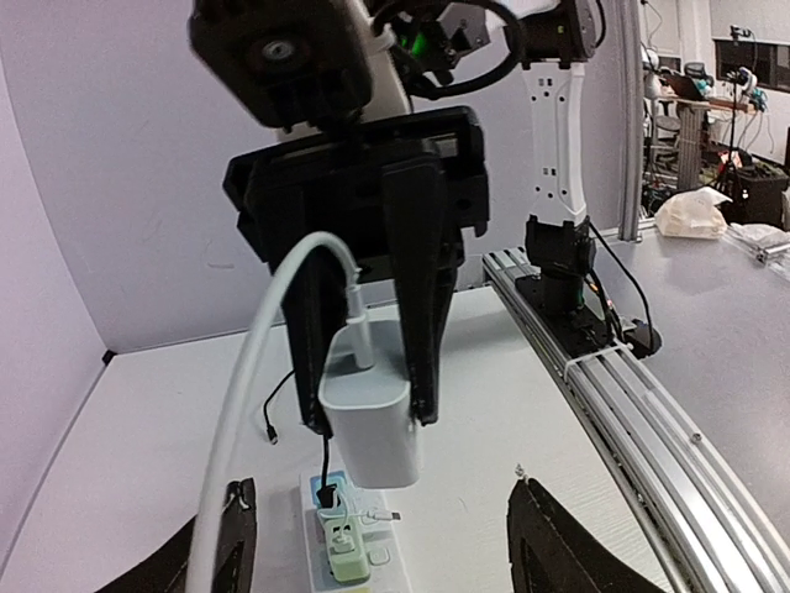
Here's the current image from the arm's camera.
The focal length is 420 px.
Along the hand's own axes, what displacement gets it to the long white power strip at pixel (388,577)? right 0.4cm; down 23.2cm; forward 9.2cm
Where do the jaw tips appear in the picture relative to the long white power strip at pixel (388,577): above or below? above
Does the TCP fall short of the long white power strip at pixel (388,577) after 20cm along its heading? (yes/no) no
